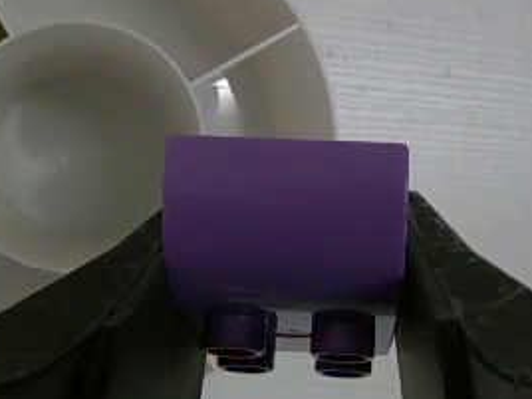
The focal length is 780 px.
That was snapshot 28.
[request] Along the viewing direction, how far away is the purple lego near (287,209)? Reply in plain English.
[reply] The camera is 10.1 centimeters from the purple lego near (287,209).
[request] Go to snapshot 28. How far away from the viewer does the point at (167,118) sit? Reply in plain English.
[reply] I'd say 21.7 centimeters.
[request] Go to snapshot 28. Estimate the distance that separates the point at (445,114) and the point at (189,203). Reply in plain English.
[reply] ~26.4 centimeters
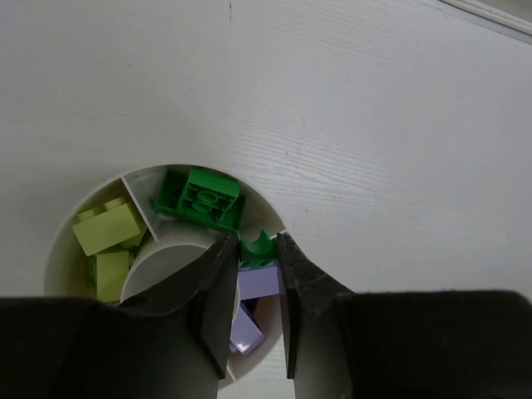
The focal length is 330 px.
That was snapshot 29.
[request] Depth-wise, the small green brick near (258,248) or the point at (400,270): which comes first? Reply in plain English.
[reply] The small green brick near (258,248), it seems.
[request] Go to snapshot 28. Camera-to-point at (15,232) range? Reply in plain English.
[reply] 20.0 centimeters from the camera.
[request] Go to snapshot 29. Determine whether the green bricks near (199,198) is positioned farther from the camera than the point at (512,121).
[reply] No.
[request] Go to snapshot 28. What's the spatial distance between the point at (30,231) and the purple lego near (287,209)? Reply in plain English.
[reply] Roughly 12.1 centimeters in a straight line.
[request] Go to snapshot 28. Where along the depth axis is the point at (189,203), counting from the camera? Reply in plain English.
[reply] Roughly 10.2 centimeters from the viewpoint.
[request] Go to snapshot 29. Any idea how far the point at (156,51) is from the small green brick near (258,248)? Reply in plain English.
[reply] approx 21.0 centimeters
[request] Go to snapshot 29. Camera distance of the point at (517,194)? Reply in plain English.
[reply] Somewhere near 38.3 centimeters.
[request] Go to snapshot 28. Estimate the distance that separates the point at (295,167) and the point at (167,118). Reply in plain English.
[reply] Approximately 12.1 centimeters.
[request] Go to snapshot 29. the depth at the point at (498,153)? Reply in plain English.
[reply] Depth: 37.0 centimeters.
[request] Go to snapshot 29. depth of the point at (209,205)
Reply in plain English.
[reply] Depth: 21.3 centimeters.
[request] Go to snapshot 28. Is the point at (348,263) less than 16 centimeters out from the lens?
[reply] Yes.
